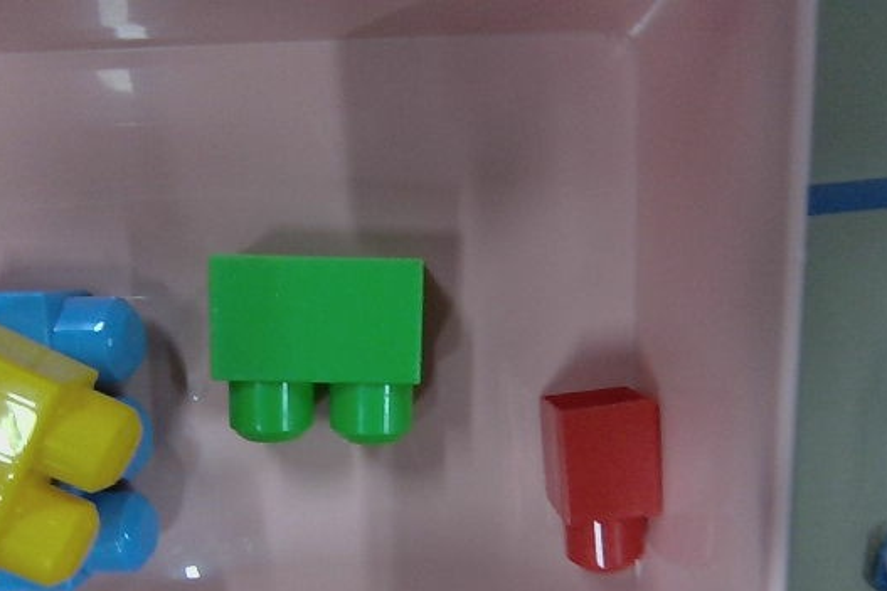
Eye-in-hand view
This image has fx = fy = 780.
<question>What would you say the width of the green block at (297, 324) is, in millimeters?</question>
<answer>64 millimeters</answer>
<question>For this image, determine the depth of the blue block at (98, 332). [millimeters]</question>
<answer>243 millimeters</answer>
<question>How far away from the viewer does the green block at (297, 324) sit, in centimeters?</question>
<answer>23.8 centimeters</answer>
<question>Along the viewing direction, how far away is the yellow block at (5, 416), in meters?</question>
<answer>0.217 meters</answer>
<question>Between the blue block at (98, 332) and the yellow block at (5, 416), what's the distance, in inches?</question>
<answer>1.5 inches</answer>
